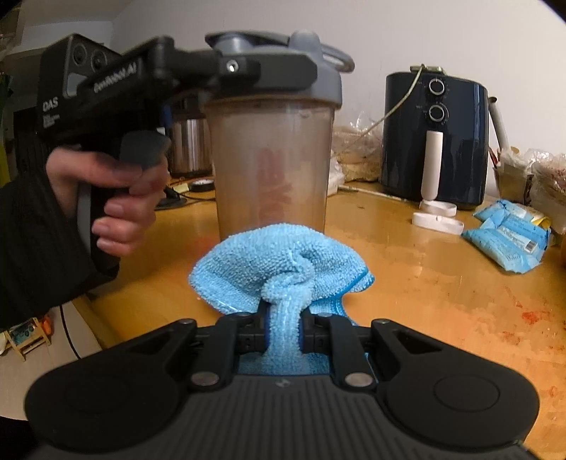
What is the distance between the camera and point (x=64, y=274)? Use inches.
6.0 in

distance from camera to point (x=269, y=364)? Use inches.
3.5 in

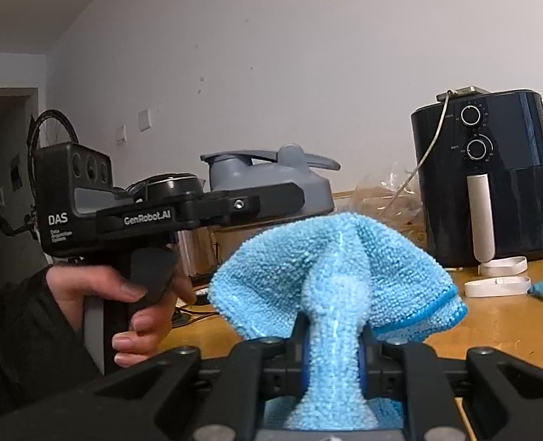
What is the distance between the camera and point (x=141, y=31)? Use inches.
70.7 in

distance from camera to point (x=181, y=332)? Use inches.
22.5 in

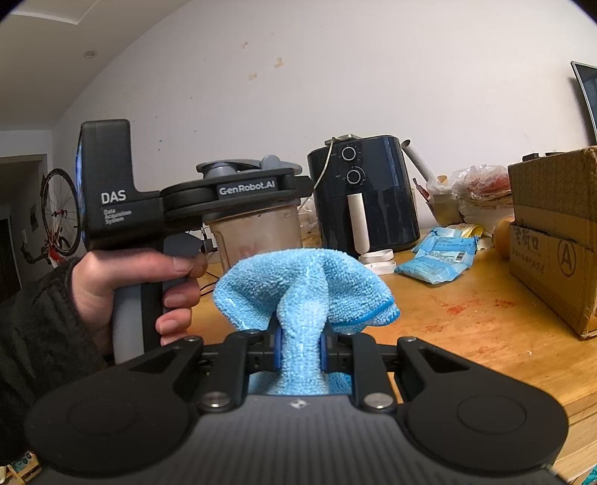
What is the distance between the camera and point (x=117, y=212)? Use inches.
5.4 in

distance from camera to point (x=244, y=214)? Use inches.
9.1 in

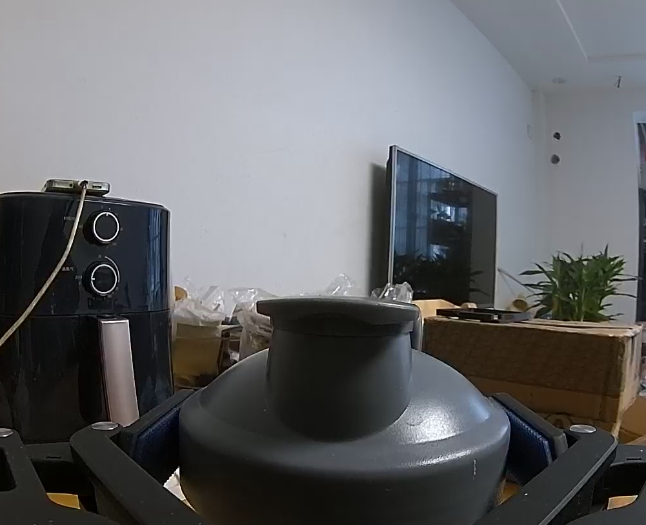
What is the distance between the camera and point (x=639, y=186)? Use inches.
111.6 in

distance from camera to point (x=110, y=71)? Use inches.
36.8 in

